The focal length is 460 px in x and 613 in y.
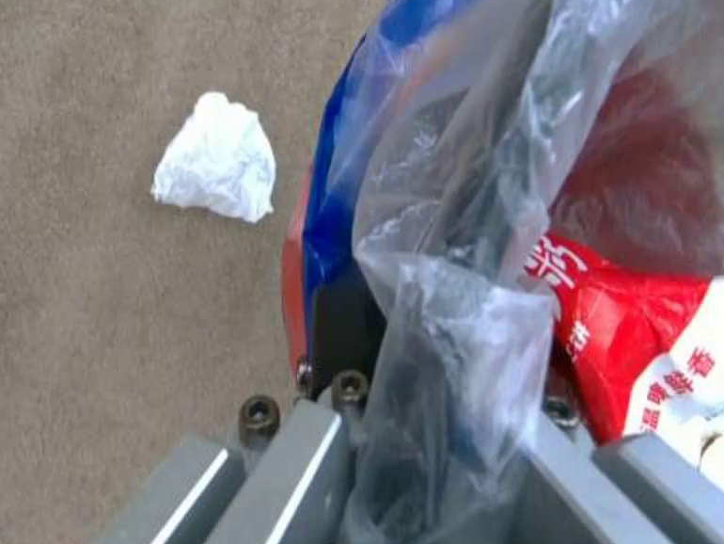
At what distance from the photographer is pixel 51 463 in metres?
0.365

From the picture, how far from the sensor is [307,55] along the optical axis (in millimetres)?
480

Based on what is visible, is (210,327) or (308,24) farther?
(308,24)

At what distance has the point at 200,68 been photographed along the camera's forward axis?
0.431 meters

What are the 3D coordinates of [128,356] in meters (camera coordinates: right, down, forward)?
(-0.208, 0.056, 0.394)

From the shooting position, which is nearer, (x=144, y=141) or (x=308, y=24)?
(x=144, y=141)

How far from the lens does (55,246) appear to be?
375 mm

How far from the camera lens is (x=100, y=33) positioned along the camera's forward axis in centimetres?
39.7

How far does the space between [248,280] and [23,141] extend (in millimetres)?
212

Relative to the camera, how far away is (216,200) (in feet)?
1.370

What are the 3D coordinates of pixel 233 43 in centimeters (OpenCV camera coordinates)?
(-12.7, -16.9, 44.5)

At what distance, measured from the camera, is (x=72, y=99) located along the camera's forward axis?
386 mm

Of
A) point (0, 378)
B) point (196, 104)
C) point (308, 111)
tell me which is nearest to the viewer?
point (0, 378)

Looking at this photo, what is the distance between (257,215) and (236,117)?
0.071 m

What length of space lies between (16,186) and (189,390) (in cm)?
19.6

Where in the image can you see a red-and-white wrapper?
(633, 331)

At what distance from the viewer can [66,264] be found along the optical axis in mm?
378

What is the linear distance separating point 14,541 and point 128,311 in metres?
0.163
